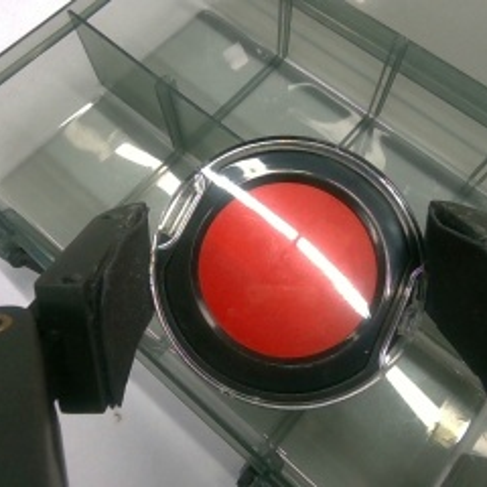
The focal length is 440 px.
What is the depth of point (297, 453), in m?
0.137
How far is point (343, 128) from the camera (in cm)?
18.0
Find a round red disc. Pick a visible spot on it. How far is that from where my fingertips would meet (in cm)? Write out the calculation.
Where the fingertips would meet: pixel (289, 277), depth ≈ 11.2 cm
Round red disc: pixel (287, 250), depth ≈ 8.8 cm
Ahead = object depth − fingertip depth = 8.8 − 11.2 = -2.4 cm
Right of the fingertips ≈ -0.2 cm
Down from the fingertips ≈ -0.7 cm
Total distance = √(ahead² + right² + down²) = √((-2.4)² + (-0.2)² + (-0.7)²) = 2.5 cm
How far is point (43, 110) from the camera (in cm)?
18.5
